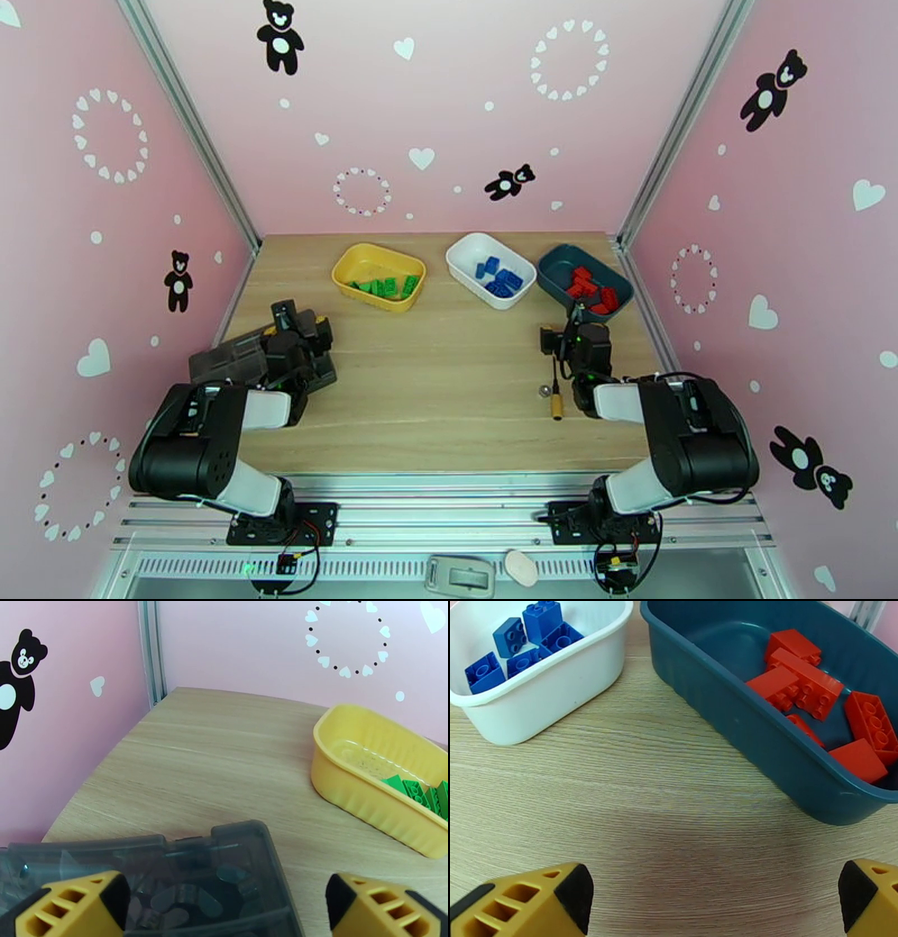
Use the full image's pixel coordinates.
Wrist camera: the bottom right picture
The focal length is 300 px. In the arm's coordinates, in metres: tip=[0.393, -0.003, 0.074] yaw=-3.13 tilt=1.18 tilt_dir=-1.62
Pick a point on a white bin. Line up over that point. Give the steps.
White bin: at (548, 693)
Where the gripper would land: (699, 907)
Gap right in the image ≈ -0.105 m
Gap up in the image ≈ 0.111 m
Image right, in the arm's axes = (cos(yaw), sin(yaw)) = (cos(-3.13), sin(-3.13)) = (-1.000, -0.012)
Image up, in the arm's axes = (-sin(yaw), cos(yaw)) = (0.012, -1.000)
Move = gap right × image right + gap up × image up = -0.105 × (-1.000, -0.012) + 0.111 × (0.012, -1.000) = (0.106, -0.110) m
Target = tip + move = (0.393, -0.003) + (0.106, -0.110) = (0.499, -0.113) m
Distance to move = √(0.106² + (-0.110)²) = 0.153 m
Lined up before the move (within 0.02 m)? 0.153 ≥ 0.02, so no
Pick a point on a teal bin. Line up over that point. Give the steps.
Teal bin: at (737, 714)
Where the gripper would land: (699, 907)
Gap right in the image ≈ 0.016 m
Gap up in the image ≈ 0.100 m
Image right, in the arm's axes = (cos(yaw), sin(yaw)) = (cos(-3.13), sin(-3.13)) = (-1.000, -0.012)
Image up, in the arm's axes = (-sin(yaw), cos(yaw)) = (0.012, -1.000)
Move = gap right × image right + gap up × image up = 0.016 × (-1.000, -0.012) + 0.100 × (0.012, -1.000) = (-0.015, -0.100) m
Target = tip + move = (0.393, -0.003) + (-0.015, -0.100) = (0.378, -0.103) m
Distance to move = √((-0.015)² + (-0.100)²) = 0.101 m
Lined up before the move (within 0.02 m)? 0.101 ≥ 0.02, so no
